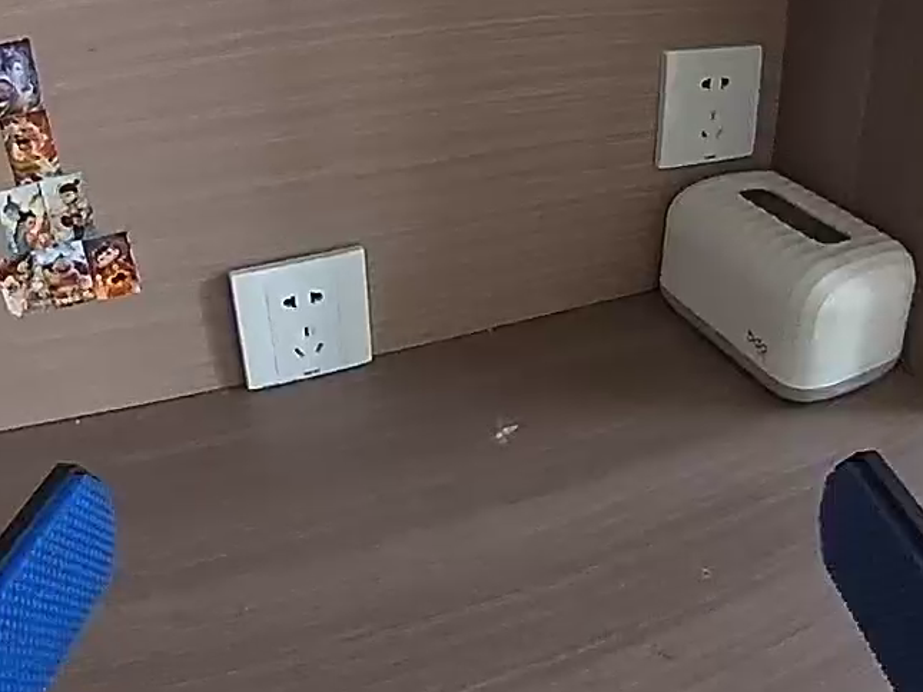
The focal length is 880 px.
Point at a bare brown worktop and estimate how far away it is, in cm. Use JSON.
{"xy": [471, 652], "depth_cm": 36.4}
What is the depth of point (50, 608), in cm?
9.0
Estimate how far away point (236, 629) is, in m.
0.373
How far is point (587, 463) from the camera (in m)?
0.484
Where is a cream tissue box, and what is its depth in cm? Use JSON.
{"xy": [786, 280], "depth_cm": 50.4}
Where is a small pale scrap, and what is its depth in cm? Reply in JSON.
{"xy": [507, 431], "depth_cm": 51.0}
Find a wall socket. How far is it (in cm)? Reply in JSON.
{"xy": [302, 316], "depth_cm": 54.0}
